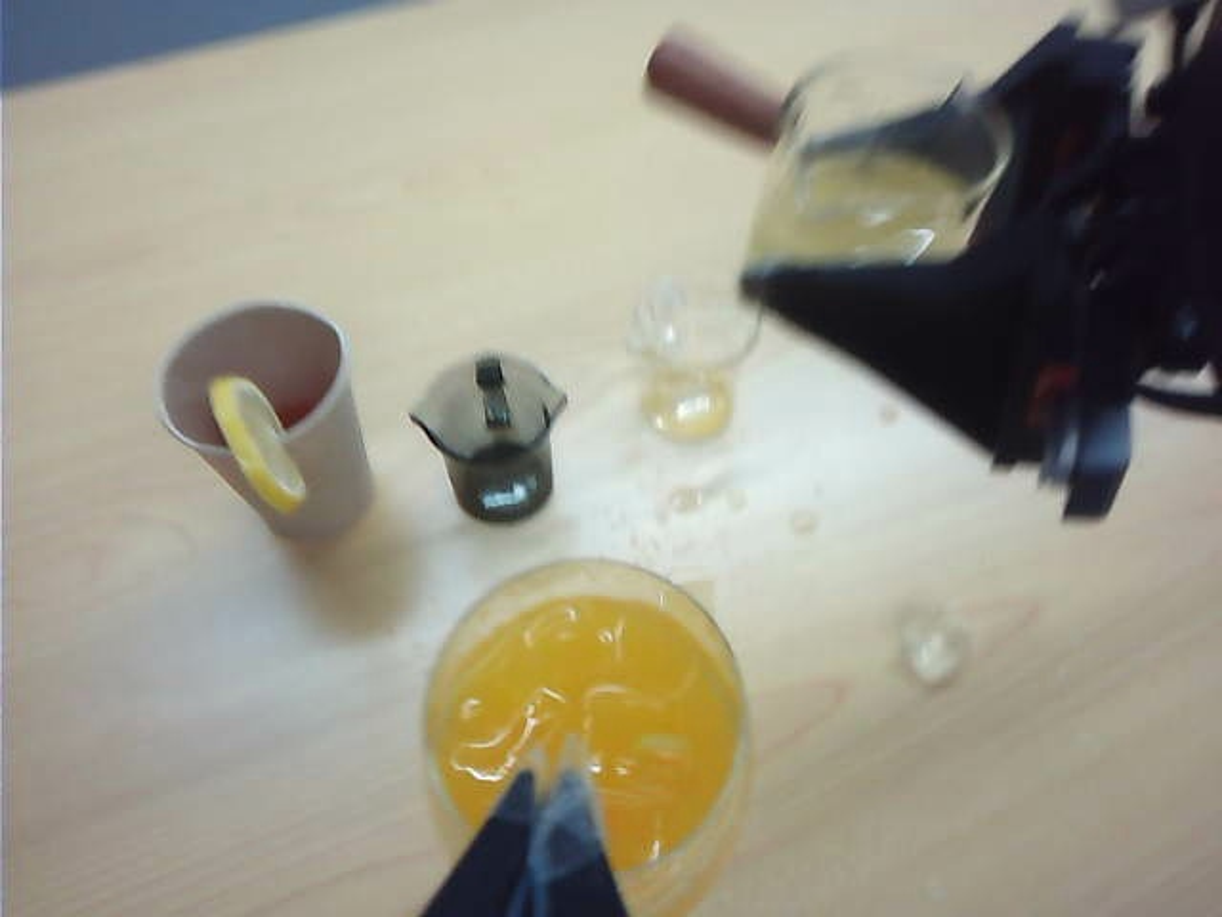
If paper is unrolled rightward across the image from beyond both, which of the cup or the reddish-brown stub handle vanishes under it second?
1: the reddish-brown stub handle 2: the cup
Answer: 1
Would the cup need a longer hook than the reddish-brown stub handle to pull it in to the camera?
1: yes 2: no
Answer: 1
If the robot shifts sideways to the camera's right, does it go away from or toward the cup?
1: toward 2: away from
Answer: 2
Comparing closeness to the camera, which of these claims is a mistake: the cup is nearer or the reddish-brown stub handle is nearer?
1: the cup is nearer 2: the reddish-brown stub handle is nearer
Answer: 1
